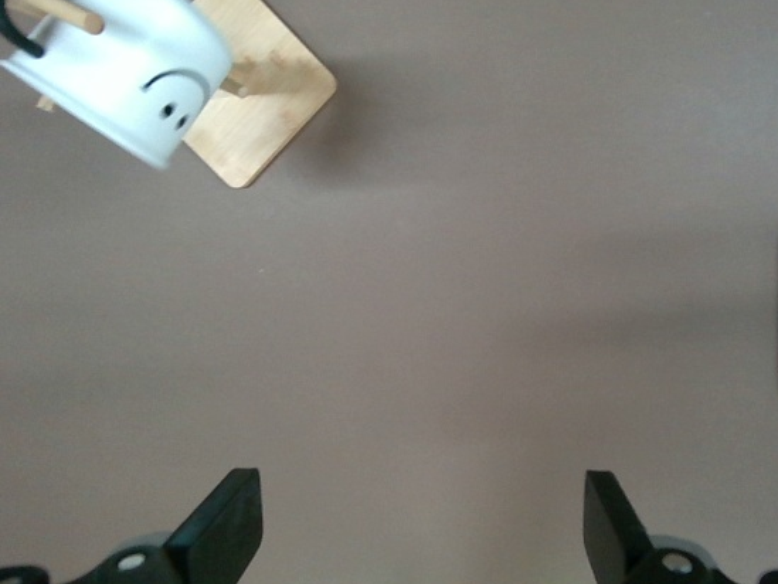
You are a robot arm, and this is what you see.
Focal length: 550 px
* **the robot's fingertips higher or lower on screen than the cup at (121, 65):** Lower
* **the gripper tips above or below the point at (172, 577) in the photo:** Above
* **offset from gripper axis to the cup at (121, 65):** Left: 17 cm, then up: 17 cm
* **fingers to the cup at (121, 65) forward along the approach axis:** 14 cm
